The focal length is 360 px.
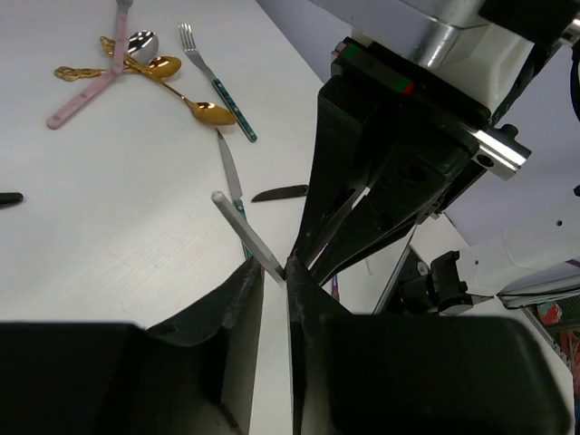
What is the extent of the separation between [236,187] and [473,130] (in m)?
0.411

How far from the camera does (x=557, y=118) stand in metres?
0.606

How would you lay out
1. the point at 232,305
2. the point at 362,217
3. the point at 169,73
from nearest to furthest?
the point at 232,305 → the point at 362,217 → the point at 169,73

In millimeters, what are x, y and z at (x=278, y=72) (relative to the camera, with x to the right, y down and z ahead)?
(-15, -284, 669)

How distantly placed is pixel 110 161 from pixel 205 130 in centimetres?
14.8

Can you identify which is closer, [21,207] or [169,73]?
[21,207]

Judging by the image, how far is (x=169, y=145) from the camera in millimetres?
469

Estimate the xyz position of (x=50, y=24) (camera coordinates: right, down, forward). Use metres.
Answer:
(-0.294, -0.247, 0.435)

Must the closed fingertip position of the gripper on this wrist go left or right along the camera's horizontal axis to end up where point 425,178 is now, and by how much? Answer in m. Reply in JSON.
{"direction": "right", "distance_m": 0.055}

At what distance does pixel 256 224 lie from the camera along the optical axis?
50.2 cm

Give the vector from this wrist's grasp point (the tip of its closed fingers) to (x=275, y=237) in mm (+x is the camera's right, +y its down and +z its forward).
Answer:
(-10, 5, 364)

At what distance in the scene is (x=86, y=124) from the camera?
16.28 inches

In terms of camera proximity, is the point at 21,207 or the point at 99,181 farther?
the point at 99,181

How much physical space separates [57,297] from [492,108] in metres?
0.374

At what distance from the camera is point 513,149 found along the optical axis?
11.5cm

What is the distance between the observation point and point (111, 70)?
1.479 feet

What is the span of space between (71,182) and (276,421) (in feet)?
1.161

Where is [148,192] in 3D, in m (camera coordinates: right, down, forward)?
(-0.167, -0.037, 0.426)

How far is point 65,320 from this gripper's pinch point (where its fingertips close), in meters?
0.281

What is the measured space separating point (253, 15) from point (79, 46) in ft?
1.201

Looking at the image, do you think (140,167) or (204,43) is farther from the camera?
(204,43)

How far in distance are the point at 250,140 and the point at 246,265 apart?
0.454 metres

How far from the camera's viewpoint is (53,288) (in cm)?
33.4

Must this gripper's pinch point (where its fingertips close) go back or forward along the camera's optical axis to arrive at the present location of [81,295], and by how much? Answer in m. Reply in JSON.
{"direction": "forward", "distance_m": 0.195}

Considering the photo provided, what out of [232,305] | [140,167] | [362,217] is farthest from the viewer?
[140,167]

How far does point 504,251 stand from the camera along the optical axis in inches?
17.97

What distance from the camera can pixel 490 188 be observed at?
2.411ft
